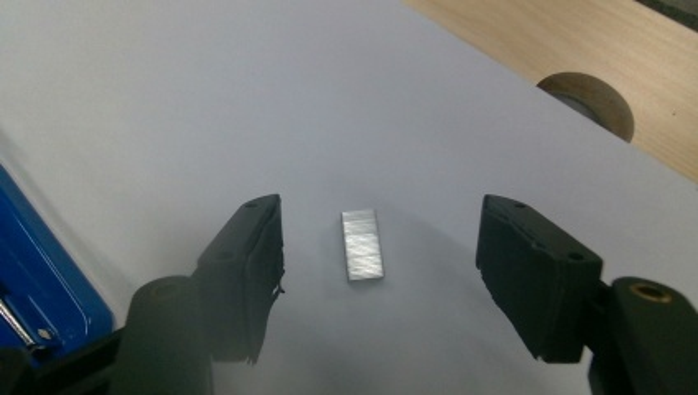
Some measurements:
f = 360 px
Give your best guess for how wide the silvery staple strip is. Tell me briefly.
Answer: Somewhere near 1.1 centimetres.
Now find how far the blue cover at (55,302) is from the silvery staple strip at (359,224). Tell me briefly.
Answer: Around 10.1 centimetres.
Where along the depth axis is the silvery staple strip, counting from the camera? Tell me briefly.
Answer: Looks like 12.6 centimetres.
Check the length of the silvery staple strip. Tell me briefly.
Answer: Around 2.4 centimetres, longest side.
